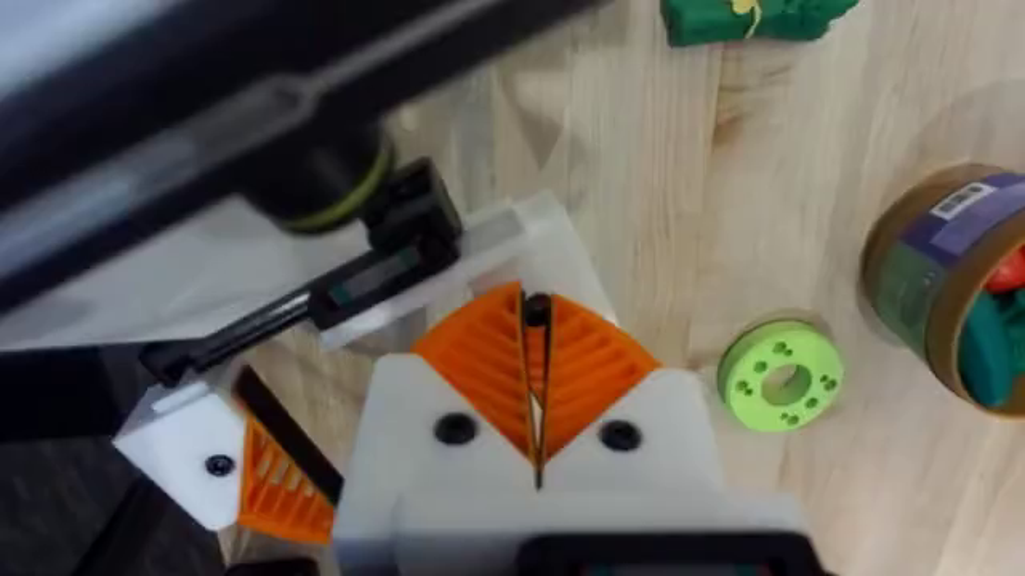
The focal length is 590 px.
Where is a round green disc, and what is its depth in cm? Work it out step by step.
Pixel: (780, 367)
Opposite edges: (738, 417), (820, 335)
Span in pixels = sqrt((820 - 738)^2 + (417 - 335)^2) = 116 px
Actual span ≈ 8.4 cm
Distance from the camera = focal length * actual span / span in pixels = 590 * 8.4 / 116 = 42.7 cm
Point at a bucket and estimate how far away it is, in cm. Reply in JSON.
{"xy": [945, 237], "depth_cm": 34.6}
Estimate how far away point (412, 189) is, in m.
0.186
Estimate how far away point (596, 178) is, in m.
0.370
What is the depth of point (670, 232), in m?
0.390
